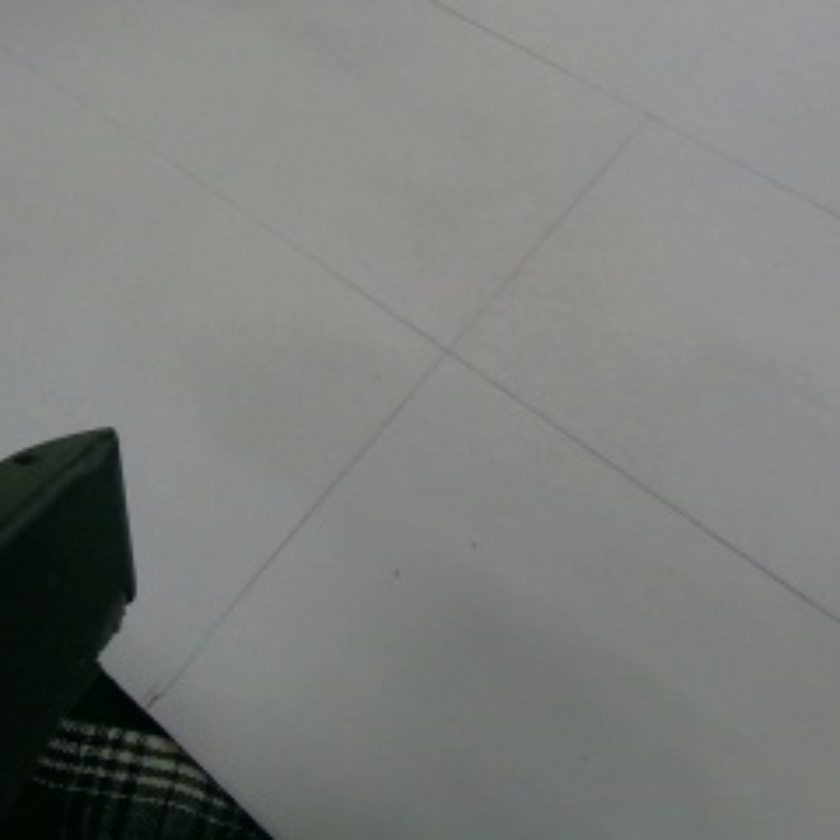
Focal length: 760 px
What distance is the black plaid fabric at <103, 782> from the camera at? About 16.6 centimeters.
